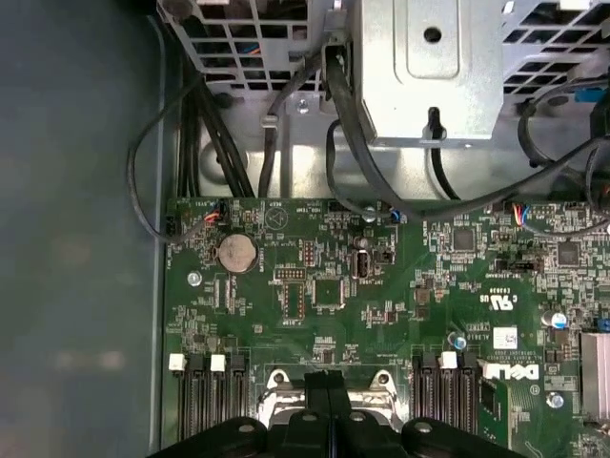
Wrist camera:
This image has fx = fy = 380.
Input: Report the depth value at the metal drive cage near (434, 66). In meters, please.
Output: In this image, the depth of the metal drive cage near (434, 66) is roughly 0.127 m.
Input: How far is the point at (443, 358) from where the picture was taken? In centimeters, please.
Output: From the lens, the point at (443, 358) is about 18.5 cm away.
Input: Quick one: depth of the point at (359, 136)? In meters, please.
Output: The distance from the camera to the point at (359, 136) is 0.138 m.
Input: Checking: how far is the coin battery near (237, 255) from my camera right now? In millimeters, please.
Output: The coin battery near (237, 255) is at a depth of 199 mm.
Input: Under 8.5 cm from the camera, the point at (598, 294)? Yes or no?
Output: No.
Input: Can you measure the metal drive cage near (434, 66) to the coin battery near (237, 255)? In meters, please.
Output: In the real scene, the metal drive cage near (434, 66) and the coin battery near (237, 255) are separated by 0.126 m, point to point.
